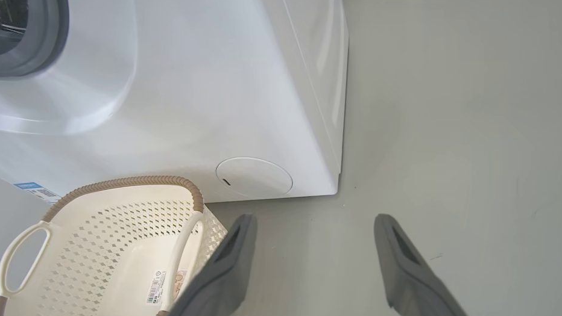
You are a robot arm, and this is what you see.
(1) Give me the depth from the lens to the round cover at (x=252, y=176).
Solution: approximately 42.0 centimetres
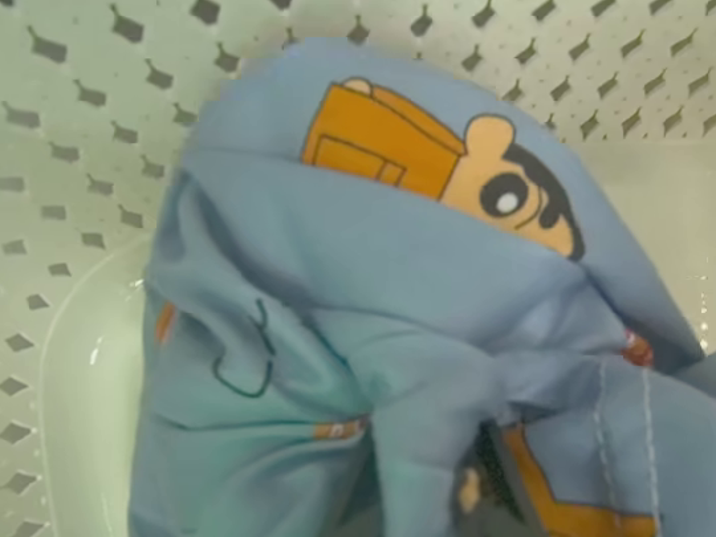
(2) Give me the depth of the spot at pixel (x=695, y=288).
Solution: approximately 17.5 centimetres
